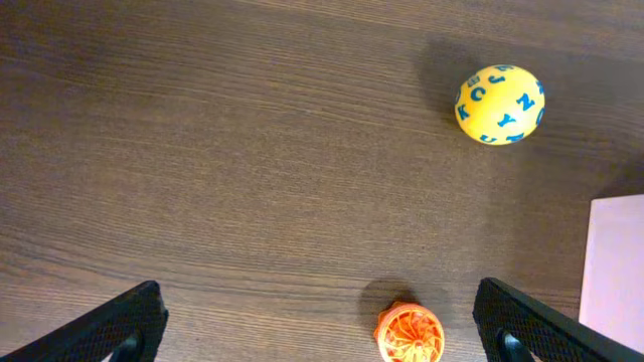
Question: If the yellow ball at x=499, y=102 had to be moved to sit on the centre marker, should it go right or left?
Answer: left

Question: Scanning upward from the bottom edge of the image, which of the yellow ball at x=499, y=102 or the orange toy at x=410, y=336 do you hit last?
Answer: the yellow ball

